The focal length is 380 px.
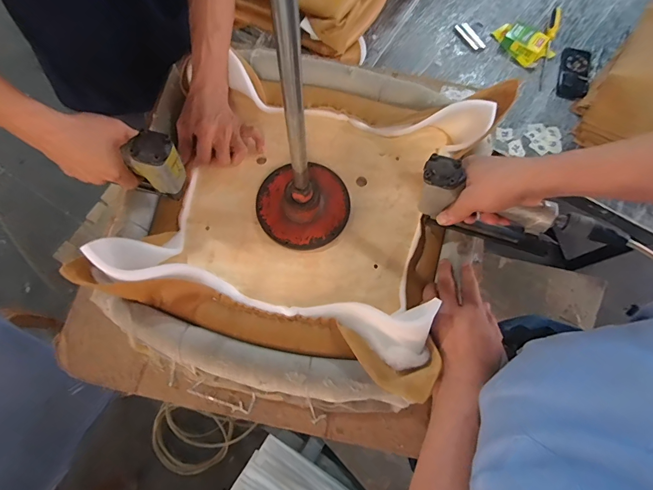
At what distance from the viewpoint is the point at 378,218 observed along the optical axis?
0.596m

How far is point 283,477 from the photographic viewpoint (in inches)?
39.42

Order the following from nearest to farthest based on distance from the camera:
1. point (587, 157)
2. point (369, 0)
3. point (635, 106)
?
point (587, 157), point (635, 106), point (369, 0)

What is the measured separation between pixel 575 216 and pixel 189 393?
58.3 cm

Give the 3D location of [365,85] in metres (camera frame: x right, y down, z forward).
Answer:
(0.067, -0.278, 0.655)

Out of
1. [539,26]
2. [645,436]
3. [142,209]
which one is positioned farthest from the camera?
[539,26]

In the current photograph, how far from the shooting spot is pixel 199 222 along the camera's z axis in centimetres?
59.6

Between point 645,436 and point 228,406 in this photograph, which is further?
point 228,406

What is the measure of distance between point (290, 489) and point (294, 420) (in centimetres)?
54.4

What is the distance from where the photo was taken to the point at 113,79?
2.143 feet

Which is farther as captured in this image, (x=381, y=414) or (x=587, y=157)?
(x=381, y=414)

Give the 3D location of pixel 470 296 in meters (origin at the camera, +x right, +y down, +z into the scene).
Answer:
(0.194, 0.070, 0.507)

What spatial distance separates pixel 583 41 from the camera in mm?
1153

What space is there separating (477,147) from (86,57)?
25.56 inches

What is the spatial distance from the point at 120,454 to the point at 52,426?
0.620 metres

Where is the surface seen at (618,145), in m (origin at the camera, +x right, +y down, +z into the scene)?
(0.278, -0.094, 0.358)

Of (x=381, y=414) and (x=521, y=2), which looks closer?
(x=381, y=414)

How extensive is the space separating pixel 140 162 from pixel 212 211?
0.152 meters

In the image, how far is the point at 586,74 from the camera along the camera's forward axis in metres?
1.102

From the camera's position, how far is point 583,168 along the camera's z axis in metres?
0.386

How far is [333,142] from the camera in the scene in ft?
2.066

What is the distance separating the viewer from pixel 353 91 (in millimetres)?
658

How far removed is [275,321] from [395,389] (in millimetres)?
191
